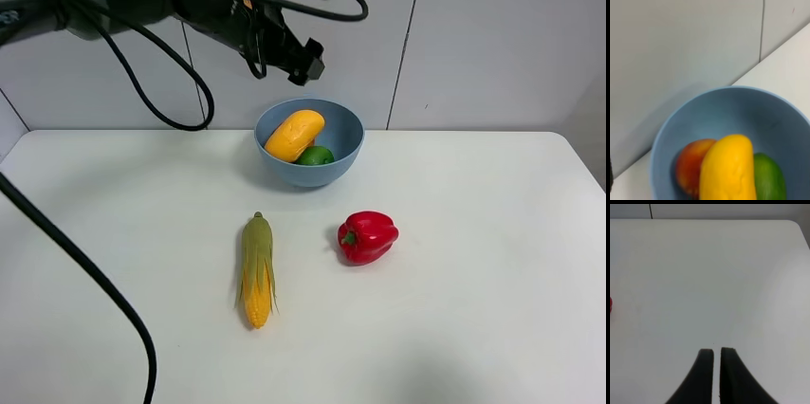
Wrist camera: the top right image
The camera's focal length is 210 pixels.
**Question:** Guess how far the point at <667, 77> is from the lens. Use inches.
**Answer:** 9.5

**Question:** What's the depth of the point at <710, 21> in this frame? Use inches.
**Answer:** 9.0

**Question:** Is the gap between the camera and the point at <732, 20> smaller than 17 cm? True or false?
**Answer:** False

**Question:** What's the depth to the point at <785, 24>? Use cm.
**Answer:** 36.2

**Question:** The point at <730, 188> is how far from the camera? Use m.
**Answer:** 0.169

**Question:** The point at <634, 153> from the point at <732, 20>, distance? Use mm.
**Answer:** 230

